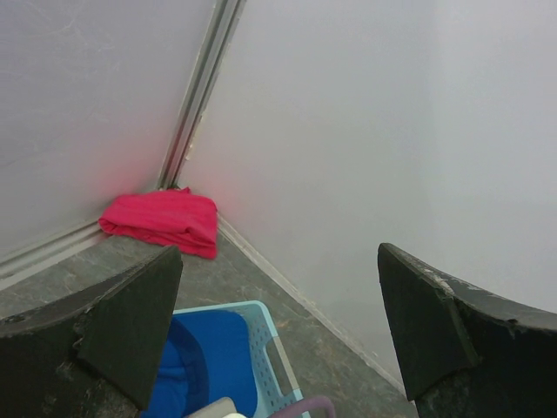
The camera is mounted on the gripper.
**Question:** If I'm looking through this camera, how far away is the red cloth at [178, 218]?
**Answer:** It's 63.6 cm away.

